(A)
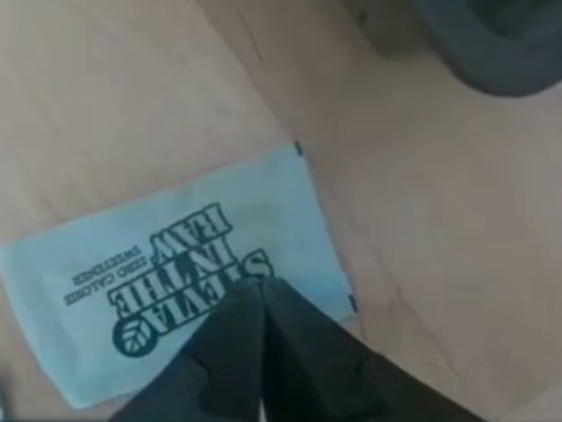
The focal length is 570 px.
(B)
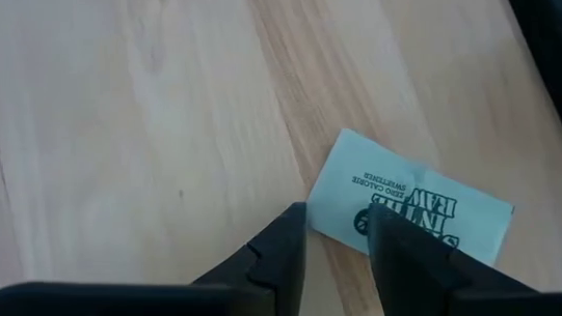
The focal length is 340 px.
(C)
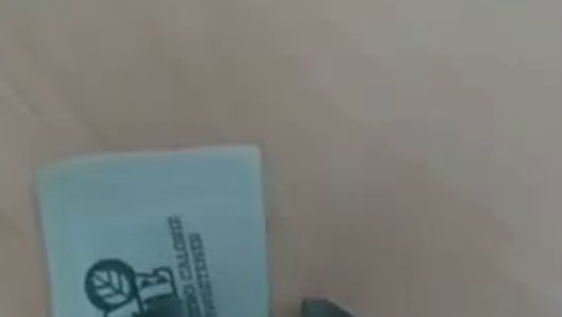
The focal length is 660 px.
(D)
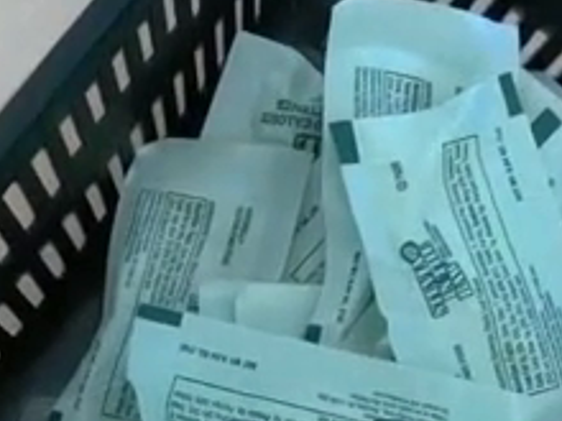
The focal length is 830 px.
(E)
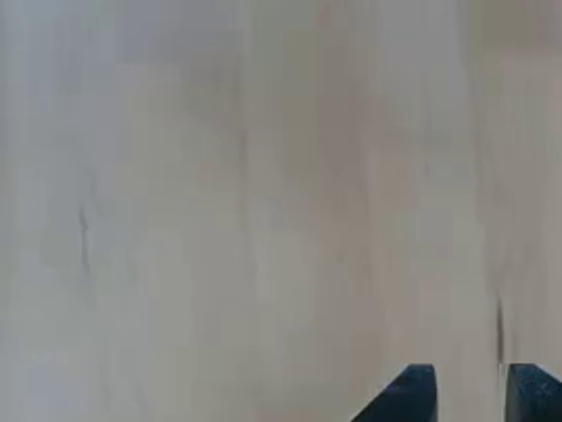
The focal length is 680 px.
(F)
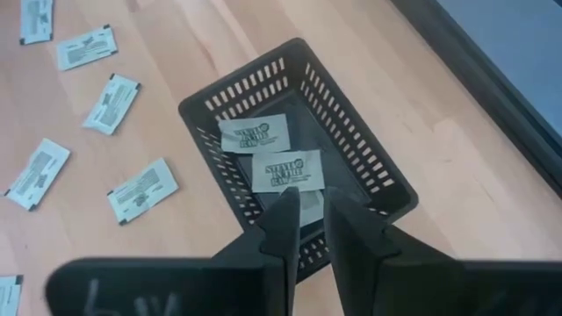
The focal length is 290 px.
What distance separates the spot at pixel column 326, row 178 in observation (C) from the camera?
The scene depth at the spot at pixel column 326, row 178 in observation (C) is 9.8 cm.
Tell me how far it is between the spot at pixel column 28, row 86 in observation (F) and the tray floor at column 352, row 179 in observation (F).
As the crow flies, the spot at pixel column 28, row 86 in observation (F) to the tray floor at column 352, row 179 in observation (F) is 33.7 cm.
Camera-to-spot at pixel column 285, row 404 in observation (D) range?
The depth of the spot at pixel column 285, row 404 in observation (D) is 12.6 cm.
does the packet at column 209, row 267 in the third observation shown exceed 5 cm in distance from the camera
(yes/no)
yes
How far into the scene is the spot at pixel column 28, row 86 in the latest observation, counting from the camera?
Relative to the camera, the spot at pixel column 28, row 86 in the latest observation sits at a depth of 29.1 cm.
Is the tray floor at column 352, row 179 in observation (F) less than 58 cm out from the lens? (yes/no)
yes
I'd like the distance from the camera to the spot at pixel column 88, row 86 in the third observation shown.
The range from the camera to the spot at pixel column 88, row 86 in the third observation shown is 9.0 cm.
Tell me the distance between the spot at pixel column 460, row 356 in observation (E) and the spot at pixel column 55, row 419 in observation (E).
The estimated distance from the spot at pixel column 55, row 419 in observation (E) to the spot at pixel column 460, row 356 in observation (E) is 15.8 cm.
